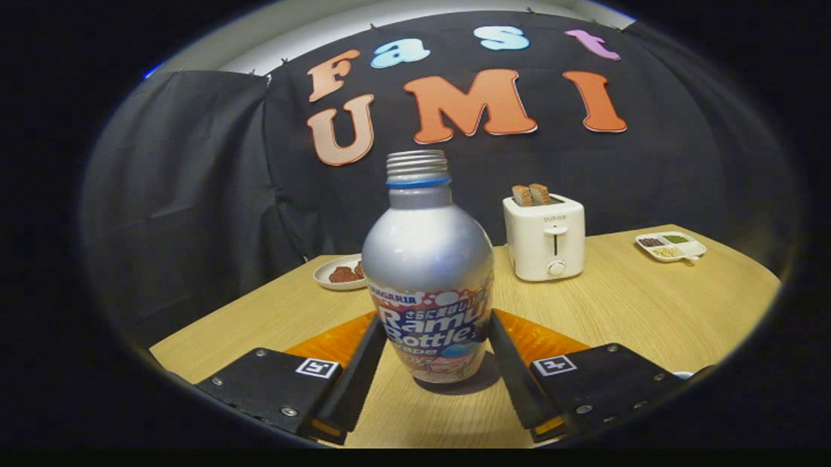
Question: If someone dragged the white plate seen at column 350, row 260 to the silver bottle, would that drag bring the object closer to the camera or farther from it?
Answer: Closer

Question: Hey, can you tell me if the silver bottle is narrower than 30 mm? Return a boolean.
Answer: False

